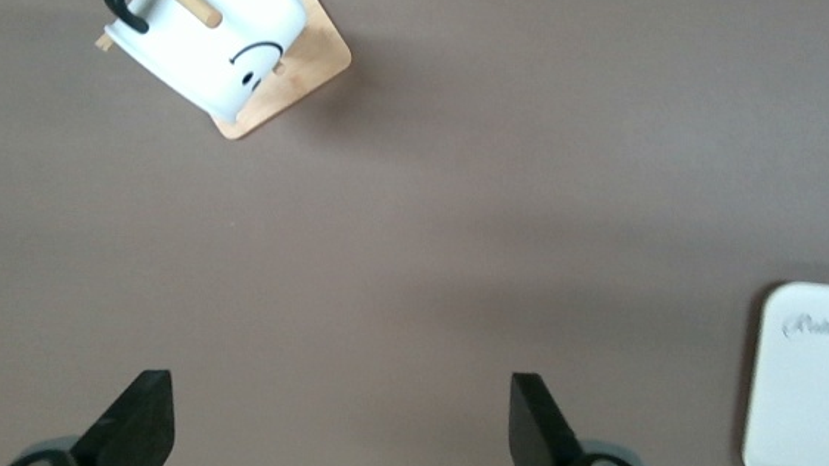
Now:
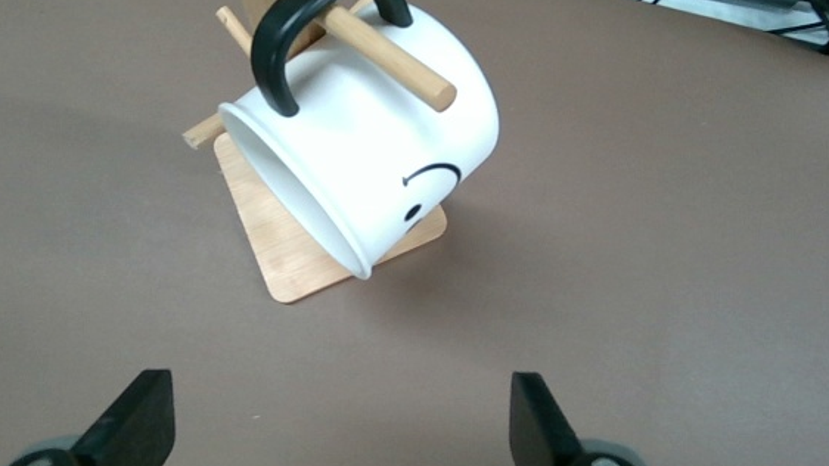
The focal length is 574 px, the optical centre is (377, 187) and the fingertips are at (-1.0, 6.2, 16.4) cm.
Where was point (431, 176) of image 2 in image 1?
[252, 53]
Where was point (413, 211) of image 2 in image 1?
[248, 77]
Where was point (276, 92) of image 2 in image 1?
[127, 21]
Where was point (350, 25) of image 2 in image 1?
out of view
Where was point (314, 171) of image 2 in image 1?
[167, 69]
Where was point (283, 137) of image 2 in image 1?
[143, 50]
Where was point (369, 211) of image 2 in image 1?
[214, 88]
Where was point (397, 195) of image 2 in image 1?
[229, 71]
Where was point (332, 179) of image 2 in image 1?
[179, 71]
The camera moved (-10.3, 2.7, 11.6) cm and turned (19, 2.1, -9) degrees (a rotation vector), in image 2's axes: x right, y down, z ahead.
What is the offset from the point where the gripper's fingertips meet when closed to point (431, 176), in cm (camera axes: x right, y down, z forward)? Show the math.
In image 1: (252, 53)
Lens distortion: small
Without the rotation = (252, 53) rotated by (-19, -2.1, 9) degrees = (241, 226)
Shift in x = 241 − 431 = -190 px
Pixels from centre = 241 − 377 = -136 px
Depth = (focal length × move right − pixels from centre × move ahead) ÷ shift = (574 × (-10.3) − (-136) × 11.6) ÷ (-190) = (-5912.2 − (-1577.6)) ÷ (-190) = -4334.6 ÷ (-190) = 22.8 cm
Right of the camera = (x − centre x) × depth ÷ focal length = (431 − 377) × 22.8 ÷ 574 = 2.1 cm
Down from the camera = (y − centre y) × depth ÷ focal length = (176 − 187) × 22.8 ÷ 574 = -0.4 cm
From the fingertips = (right, down, depth) − fingertips = (2.1, -0.4, 22.8) − (-1.0, 6.2, 16.4) = (3.1, -6.6, 6.4) cm
Between the fingers? no
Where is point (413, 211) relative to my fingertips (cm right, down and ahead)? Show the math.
In image 1: (248, 77)
Lens distortion: small
Without the rotation = (248, 77) rotated by (-19, -2.1, 9) degrees = (231, 248)
Shift in x = 231 − 413 = -182 px
Pixels from centre = 231 − 377 = -146 px
Depth = (focal length × move right − pixels from centre × move ahead) ÷ shift = (574 × (-10.3) − (-146) × 11.6) ÷ (-182) = (-5912.2 − (-1693.6)) ÷ (-182) = -4218.6 ÷ (-182) = 23.2 cm
Right of the camera = (x − centre x) × depth ÷ focal length = (413 − 377) × 23.2 ÷ 574 = 1.5 cm
Down from the camera = (y − centre y) × depth ÷ focal length = (211 − 187) × 23.2 ÷ 574 = 1.0 cm
From the fingertips = (right, down, depth) − fingertips = (1.5, 1.0, 23.2) − (-1.0, 6.2, 16.4) = (2.5, -5.2, 6.8) cm
Between the fingers? no
